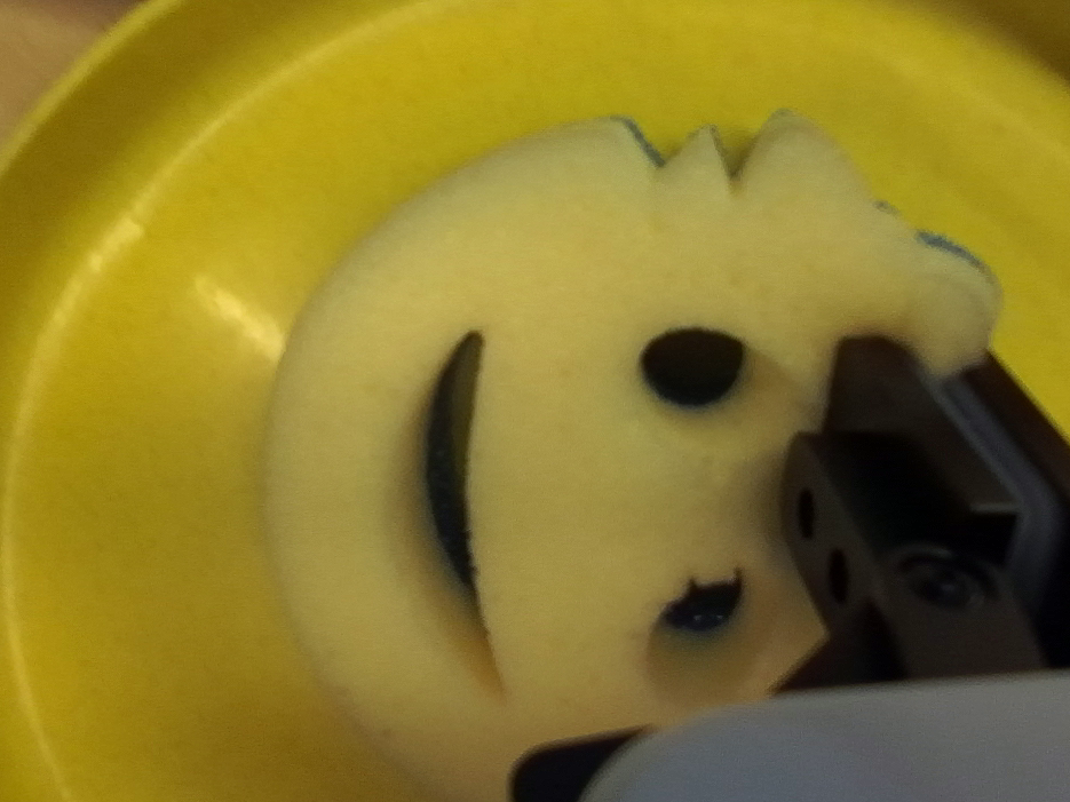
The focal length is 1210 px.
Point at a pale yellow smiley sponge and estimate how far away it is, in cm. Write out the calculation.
Location: (554, 368)
Edges: (355, 719), (835, 146)
Span in pixels = √((835 - 355)² + (719 - 146)²) = 747 px
Actual span ≈ 10.6 cm
Depth = focal length · actual span / span in pixels = 1210 · 10.6 / 747 = 17.2 cm
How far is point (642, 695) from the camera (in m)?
0.174
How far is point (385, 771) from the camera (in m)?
0.224
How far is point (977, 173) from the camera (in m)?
0.183
